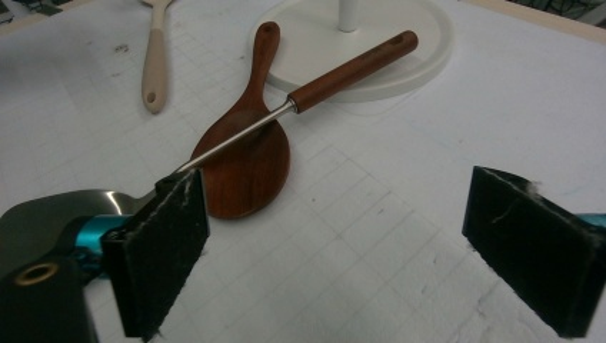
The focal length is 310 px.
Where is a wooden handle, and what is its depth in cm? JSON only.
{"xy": [155, 69], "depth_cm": 29.9}
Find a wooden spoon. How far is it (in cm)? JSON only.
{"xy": [240, 153], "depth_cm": 22.7}
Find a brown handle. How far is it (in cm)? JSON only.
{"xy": [390, 50], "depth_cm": 24.9}
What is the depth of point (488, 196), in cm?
8.4
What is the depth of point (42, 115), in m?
0.298
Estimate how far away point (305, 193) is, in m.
0.213
